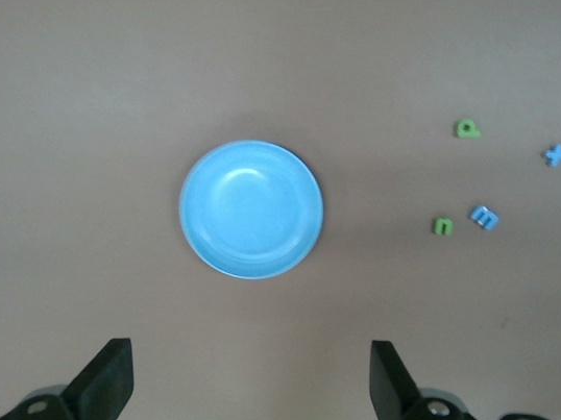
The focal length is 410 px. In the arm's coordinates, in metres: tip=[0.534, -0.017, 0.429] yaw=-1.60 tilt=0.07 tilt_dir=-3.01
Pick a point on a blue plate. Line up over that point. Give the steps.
Blue plate: pixel (250, 196)
Spot straight below the gripper: (266, 207)
Gap right in the picture ≈ -0.021 m
Gap up in the picture ≈ 0.016 m
Picture right, in the arm's axes = (cos(yaw), sin(yaw)) = (cos(-1.60), sin(-1.60)) = (-0.029, -1.000)
Picture up, in the arm's axes = (-sin(yaw), cos(yaw)) = (1.000, -0.029)
Move = gap right * picture right + gap up * picture up = -0.021 * (-0.029, -1.000) + 0.016 * (1.000, -0.029) = (0.017, 0.021) m
New position = tip + move = (0.534, -0.017) + (0.017, 0.021) = (0.551, 0.004) m
Length of the move = sqrt(0.017^2 + 0.021^2) = 0.027 m
Lined up already (within 0.02 m)? 0.027 >= 0.02, so no
